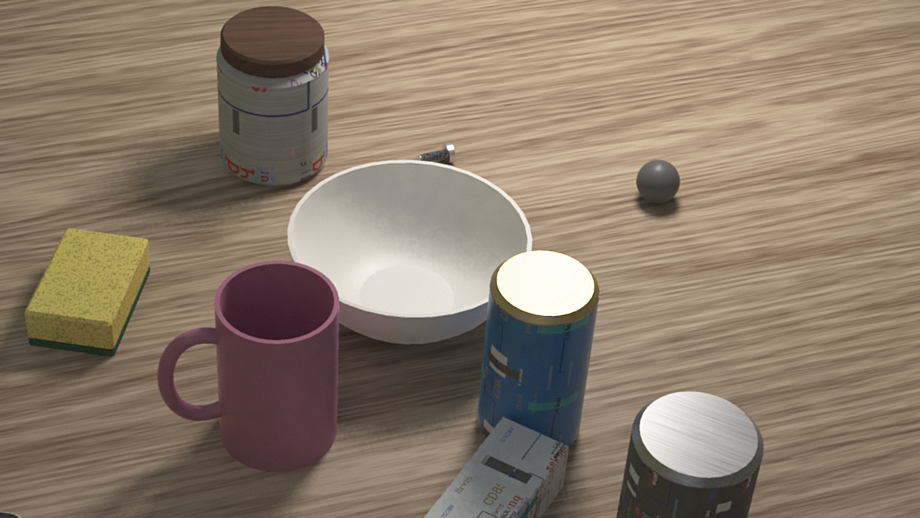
Between the can at (538,344) and the ball at (658,181), what's the distance? Answer in m.
Straight line: 0.3 metres.
how far away is the ball at (658,181) from the camera in this shot
Answer in m.
1.3 metres.
How far away from the viewer does the jar at (272,96) sit? Answer in m.
It's 1.2 metres away.
Tell me how far into the scene the point at (346,334) sits, measured from the camera. Answer in m.
Somewhere near 1.2 metres.
is the can at (538,344) closer than 2 metres to the camera
Reply YES or NO.
YES.
please estimate depth for the point at (271,169)
Answer in m.
Estimated at 1.3 metres.
So which is further, the point at (410,28) or the point at (291,71)?
I'd go with the point at (410,28).
